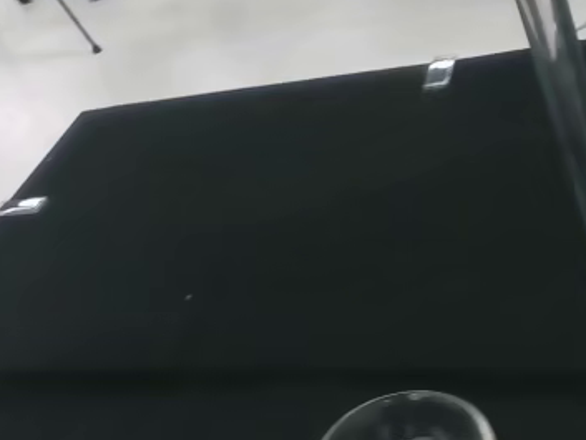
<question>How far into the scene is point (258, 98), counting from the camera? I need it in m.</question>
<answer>0.86 m</answer>
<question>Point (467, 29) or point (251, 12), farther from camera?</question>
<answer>Point (251, 12)</answer>
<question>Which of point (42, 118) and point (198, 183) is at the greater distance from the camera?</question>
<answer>Point (42, 118)</answer>
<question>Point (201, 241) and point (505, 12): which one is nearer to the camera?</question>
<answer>Point (201, 241)</answer>
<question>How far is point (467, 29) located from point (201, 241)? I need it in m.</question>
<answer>1.93 m</answer>
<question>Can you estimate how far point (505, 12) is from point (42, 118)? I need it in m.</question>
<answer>1.31 m</answer>
